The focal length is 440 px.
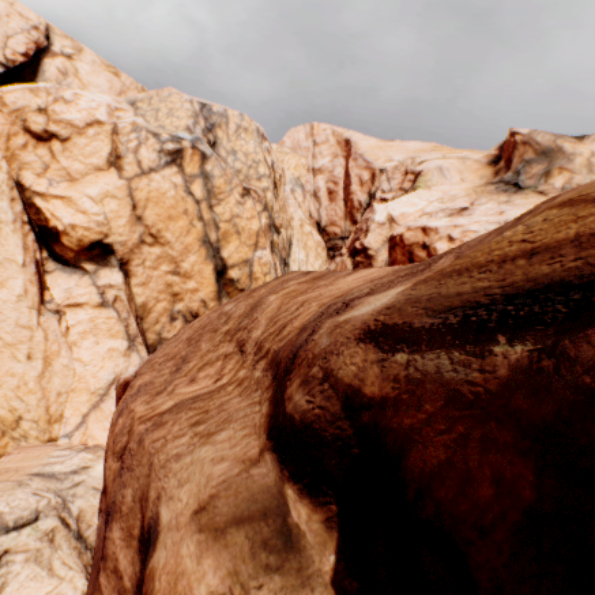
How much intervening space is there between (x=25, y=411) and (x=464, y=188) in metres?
34.6

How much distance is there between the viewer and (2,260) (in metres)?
20.0

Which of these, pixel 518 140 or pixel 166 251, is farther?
pixel 518 140

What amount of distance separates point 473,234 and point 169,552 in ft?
81.6

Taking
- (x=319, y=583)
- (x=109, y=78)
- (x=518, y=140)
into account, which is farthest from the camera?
(x=518, y=140)

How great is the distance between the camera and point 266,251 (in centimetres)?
3207

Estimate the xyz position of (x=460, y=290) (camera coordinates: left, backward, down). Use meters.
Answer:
(-1.19, -3.25, -0.04)

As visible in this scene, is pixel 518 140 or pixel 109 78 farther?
pixel 518 140

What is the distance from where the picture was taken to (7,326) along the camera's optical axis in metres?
19.0

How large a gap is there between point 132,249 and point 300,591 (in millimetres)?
24754

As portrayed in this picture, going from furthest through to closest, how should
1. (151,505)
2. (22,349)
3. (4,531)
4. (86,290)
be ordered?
1. (86,290)
2. (22,349)
3. (4,531)
4. (151,505)

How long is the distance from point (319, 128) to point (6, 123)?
3350cm

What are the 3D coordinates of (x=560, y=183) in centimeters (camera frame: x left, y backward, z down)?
(-1813, -3167, -779)

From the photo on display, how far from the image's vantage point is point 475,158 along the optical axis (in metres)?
39.9

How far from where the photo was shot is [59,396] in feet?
65.7

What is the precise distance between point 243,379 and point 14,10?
29.7 metres

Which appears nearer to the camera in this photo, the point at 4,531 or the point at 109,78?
the point at 4,531

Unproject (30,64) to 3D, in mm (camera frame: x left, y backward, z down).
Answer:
(15932, -26328, -13743)

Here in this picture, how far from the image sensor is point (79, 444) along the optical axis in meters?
17.6

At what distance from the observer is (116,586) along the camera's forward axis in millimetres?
4827

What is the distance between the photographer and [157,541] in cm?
408

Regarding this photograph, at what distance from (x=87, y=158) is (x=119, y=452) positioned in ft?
76.8

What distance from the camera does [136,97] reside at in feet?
97.9
